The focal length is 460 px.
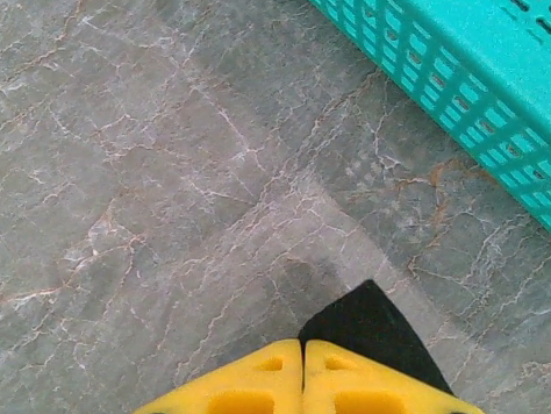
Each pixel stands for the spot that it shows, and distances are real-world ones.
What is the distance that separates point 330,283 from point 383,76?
92mm

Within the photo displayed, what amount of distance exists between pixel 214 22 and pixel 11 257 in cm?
13.1

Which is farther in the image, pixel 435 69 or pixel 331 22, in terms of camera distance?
pixel 331 22

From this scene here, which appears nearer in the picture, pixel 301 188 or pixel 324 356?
pixel 324 356

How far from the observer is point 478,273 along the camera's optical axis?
17.8cm

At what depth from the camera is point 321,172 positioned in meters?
0.189

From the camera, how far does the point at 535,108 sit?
0.266 ft

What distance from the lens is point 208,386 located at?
74 mm

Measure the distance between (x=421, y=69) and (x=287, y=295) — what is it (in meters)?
0.098

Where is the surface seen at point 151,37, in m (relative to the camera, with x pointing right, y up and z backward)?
(-0.055, 0.076, -0.204)

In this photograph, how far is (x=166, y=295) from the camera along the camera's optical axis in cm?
18.4

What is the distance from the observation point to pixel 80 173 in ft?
0.638

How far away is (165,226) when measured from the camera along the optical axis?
189 millimetres

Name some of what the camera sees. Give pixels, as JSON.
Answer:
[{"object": "teal mesh basket", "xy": [534, 57]}]

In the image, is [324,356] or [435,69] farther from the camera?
[435,69]

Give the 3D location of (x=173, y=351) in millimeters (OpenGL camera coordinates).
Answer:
(-39, -56, -180)

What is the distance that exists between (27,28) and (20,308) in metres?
0.123

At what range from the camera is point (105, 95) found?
0.657ft
